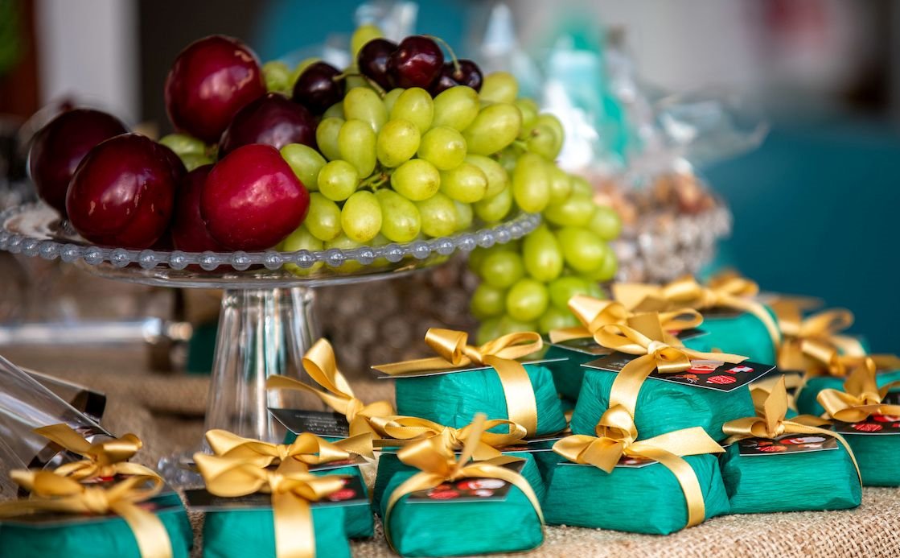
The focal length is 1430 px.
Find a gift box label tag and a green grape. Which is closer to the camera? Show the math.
Gift box label tag: pixel (451, 370), depth ~ 58.8 cm
Green grape: pixel (531, 183), depth ~ 67.3 cm
Depths: 58.8 < 67.3
Answer: gift box label tag
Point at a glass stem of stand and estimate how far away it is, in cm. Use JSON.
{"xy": [258, 357], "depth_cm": 65.8}
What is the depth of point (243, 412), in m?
0.656
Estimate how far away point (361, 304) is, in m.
0.837
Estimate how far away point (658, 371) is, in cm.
58.1
